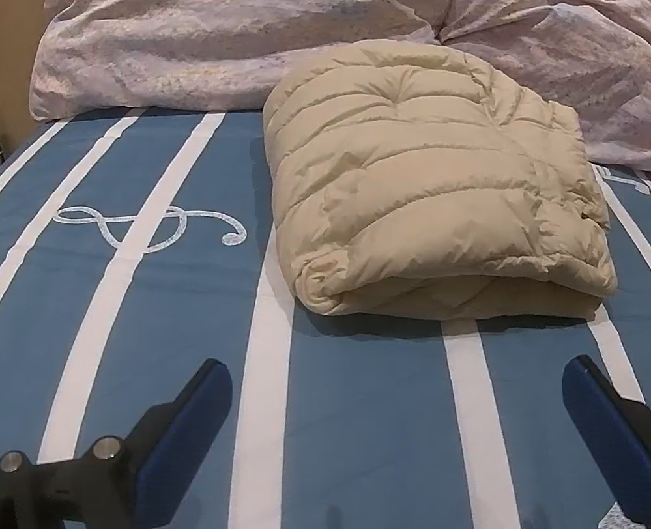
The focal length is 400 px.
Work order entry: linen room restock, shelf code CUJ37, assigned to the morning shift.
Prompt: How far is the beige quilted puffer jacket at (433, 191) away from the surface at (509, 219)?
Response: ~5.2 centimeters

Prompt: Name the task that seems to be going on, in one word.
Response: Folding

Prompt: In this image, which is closer: the beige quilted puffer jacket at (433, 191) or the surface at (134, 52)?
Response: the beige quilted puffer jacket at (433, 191)

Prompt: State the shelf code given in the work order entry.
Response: The shelf code is CUJ37.

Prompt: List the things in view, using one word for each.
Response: Pillows, bedsheet, jacket, gripper

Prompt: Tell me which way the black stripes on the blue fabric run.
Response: The stripes are white, running lengthwise.

